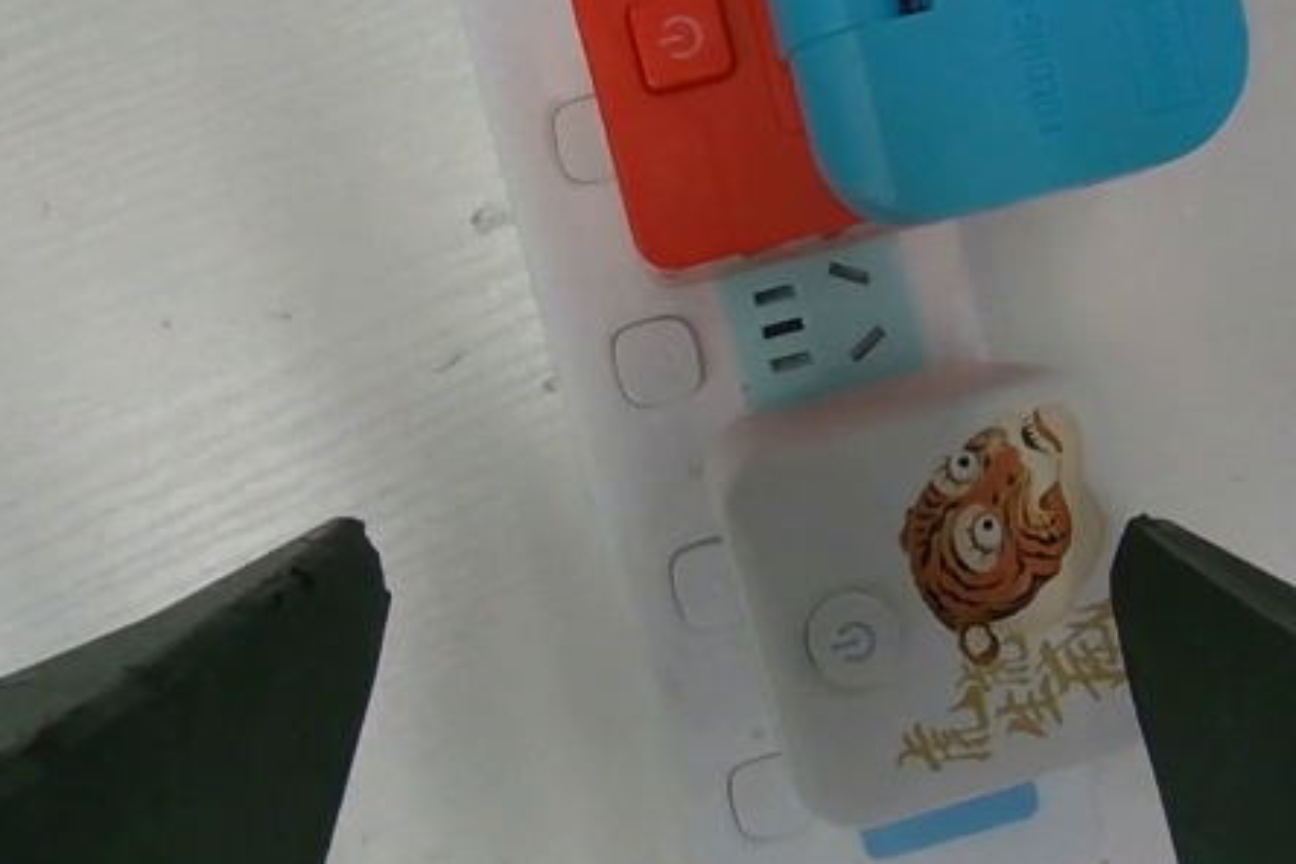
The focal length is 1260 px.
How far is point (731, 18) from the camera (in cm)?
16.7
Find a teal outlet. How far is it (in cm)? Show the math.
Pixel: (824, 316)
Edge pixels: (733, 345), (912, 303)
Span in pixels = √((912 - 733)² + (345 - 303)²) = 184 px
Real span ≈ 3.4 cm
Depth = focal length · real span / span in pixels = 1260 · 3.4 / 184 = 23.3 cm
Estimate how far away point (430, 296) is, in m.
0.253
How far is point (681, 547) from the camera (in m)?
0.230
